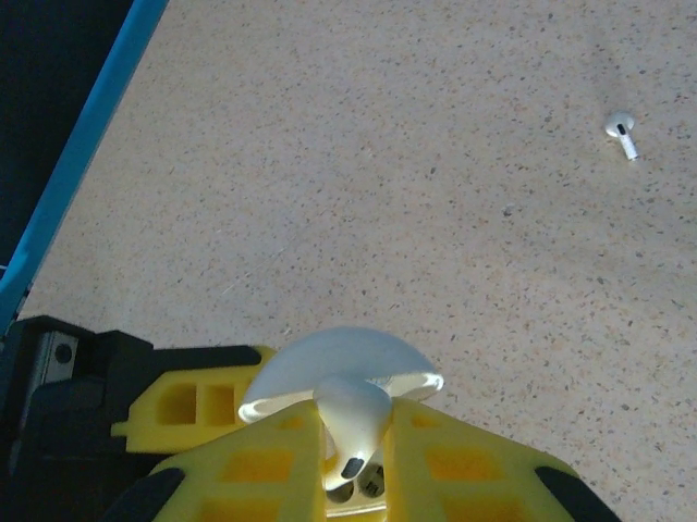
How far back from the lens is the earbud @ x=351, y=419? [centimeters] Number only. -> 8.6
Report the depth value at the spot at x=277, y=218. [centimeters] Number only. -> 36.8
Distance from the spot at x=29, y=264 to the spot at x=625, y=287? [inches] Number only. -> 24.2
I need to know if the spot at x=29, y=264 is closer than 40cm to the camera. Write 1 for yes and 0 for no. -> 0
